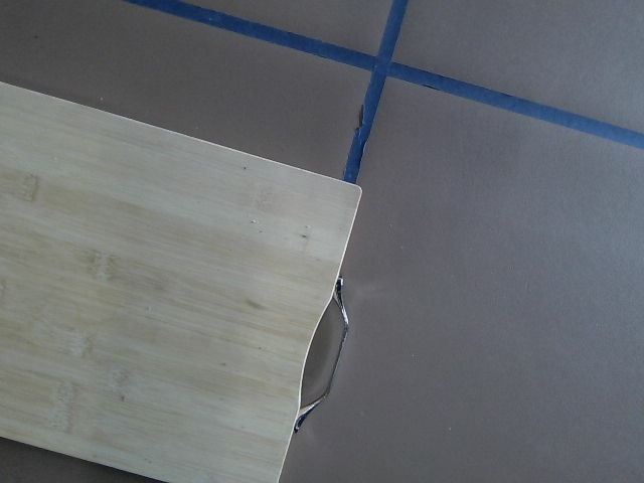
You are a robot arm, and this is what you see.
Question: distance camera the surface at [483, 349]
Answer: about 340 mm

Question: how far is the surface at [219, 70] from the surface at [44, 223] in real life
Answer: about 160 mm

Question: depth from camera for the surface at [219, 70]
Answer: about 326 mm

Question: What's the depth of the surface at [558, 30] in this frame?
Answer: about 326 mm

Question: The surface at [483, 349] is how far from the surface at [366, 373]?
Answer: about 87 mm

